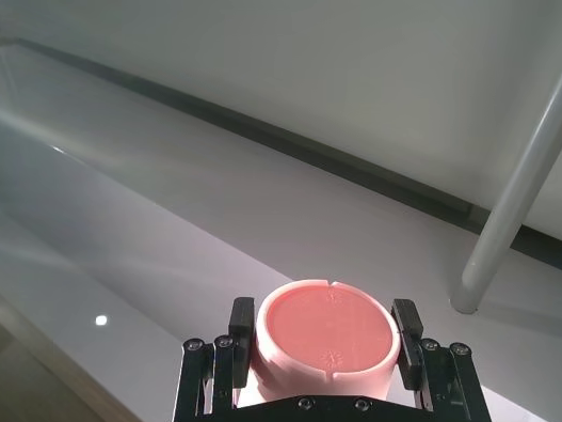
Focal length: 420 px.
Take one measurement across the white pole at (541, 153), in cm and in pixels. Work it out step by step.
Physical size ≈ 4.2 cm
Opposite edges: (526, 146), (555, 160)
Size in the image = √((555 − 526)² + (160 − 146)²) = 32 px
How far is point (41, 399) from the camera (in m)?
1.27
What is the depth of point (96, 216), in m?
1.18
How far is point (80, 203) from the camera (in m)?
1.20
